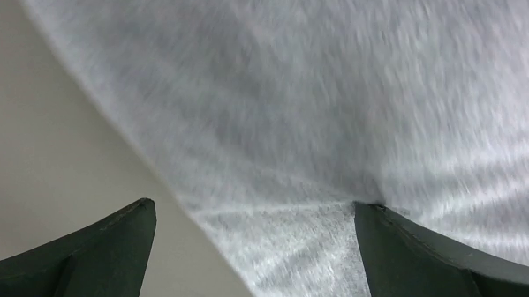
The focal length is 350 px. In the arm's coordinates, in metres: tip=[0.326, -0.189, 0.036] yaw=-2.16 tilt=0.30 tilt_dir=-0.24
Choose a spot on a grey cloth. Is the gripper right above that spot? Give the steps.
Grey cloth: pixel (292, 85)
Where the gripper would land: (254, 200)
Gap right in the image ≈ 0.014 m
Gap up in the image ≈ 0.051 m
Image right, in the arm's axes = (cos(yaw), sin(yaw)) = (cos(-2.16), sin(-2.16)) = (-0.556, -0.831)
Image up, in the arm's axes = (-sin(yaw), cos(yaw)) = (0.831, -0.556)
Move = gap right · image right + gap up · image up = 0.014 · (-0.556, -0.831) + 0.051 · (0.831, -0.556) = (0.035, -0.040) m
Target = tip + move = (0.326, -0.189) + (0.035, -0.040) = (0.361, -0.229) m
Length of the move = √(0.035² + (-0.040)²) = 0.053 m
Lined up (within 0.02 m)? 0.053 ≥ 0.02, so no
